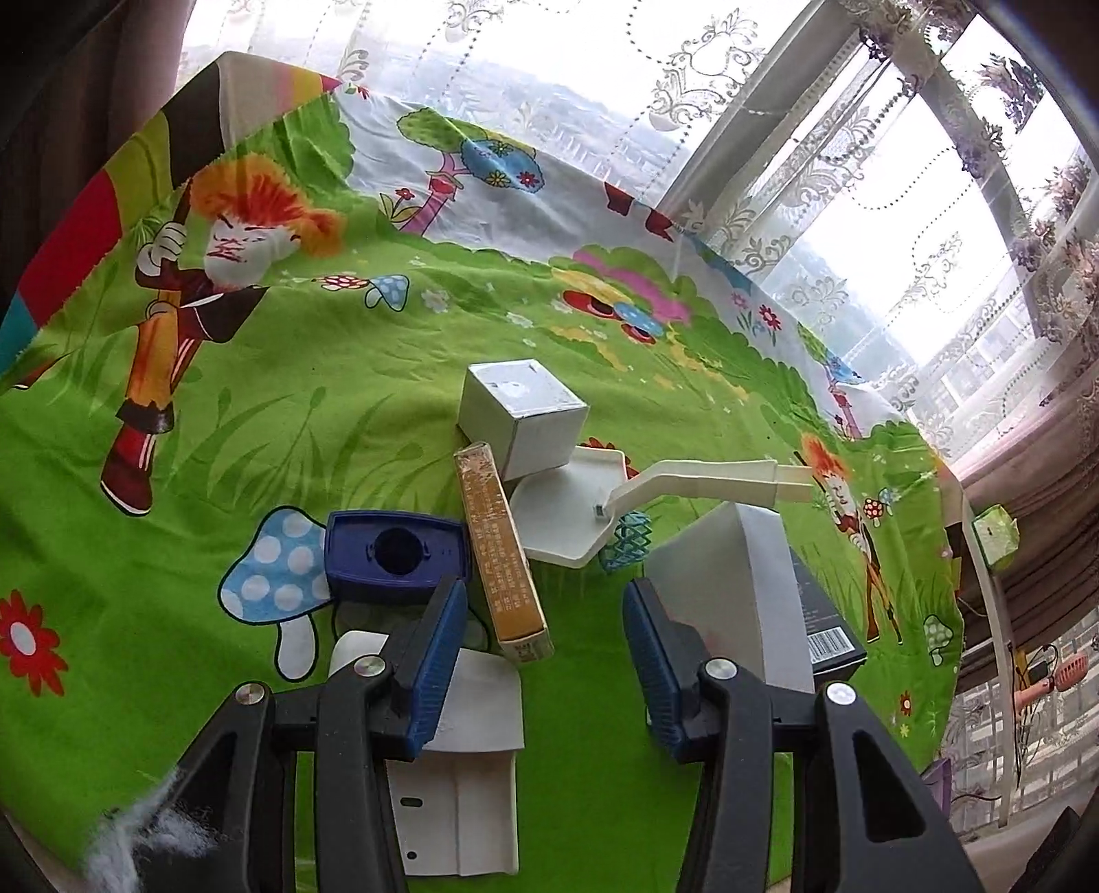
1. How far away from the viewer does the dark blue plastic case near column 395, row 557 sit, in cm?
That's 13cm.
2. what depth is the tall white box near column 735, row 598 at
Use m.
The tall white box near column 735, row 598 sits about 0.14m away.
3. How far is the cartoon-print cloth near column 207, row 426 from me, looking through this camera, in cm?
The camera is 14cm from the cartoon-print cloth near column 207, row 426.
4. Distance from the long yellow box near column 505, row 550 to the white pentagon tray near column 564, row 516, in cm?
Close to 5cm.
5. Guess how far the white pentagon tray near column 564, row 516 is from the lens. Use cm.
The depth is 18cm.
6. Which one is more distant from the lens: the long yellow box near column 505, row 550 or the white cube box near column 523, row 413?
The white cube box is the farther one.
